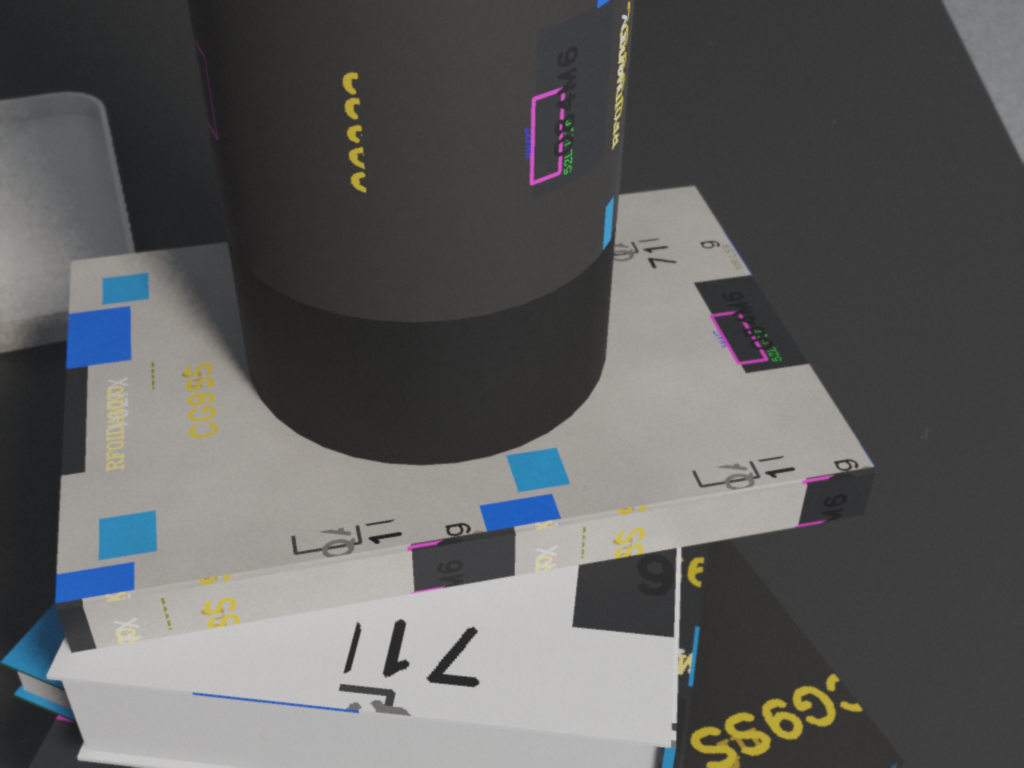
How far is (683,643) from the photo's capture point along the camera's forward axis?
31.5 cm

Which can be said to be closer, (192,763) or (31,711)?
(192,763)

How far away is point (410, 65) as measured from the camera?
21.6 centimetres

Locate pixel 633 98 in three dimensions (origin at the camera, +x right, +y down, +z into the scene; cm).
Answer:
(6.0, -14.1, 62.4)

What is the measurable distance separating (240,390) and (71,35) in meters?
0.450

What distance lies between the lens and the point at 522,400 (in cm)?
27.5

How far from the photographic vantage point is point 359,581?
10.38 inches

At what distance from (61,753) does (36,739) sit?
6.4 cm

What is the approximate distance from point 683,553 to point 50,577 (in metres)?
0.195

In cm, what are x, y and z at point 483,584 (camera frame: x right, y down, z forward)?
(-0.6, 4.3, 27.2)

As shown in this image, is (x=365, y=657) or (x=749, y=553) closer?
(x=365, y=657)

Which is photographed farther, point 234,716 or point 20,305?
point 20,305

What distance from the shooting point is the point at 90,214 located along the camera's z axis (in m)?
0.536

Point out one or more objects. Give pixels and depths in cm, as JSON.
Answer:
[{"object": "book", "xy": [341, 529], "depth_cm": 26.4}]

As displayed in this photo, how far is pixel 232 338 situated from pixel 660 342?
0.346 ft

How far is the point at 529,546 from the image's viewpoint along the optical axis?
0.269 m

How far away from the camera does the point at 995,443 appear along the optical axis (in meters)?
0.439

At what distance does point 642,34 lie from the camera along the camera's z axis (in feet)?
2.225
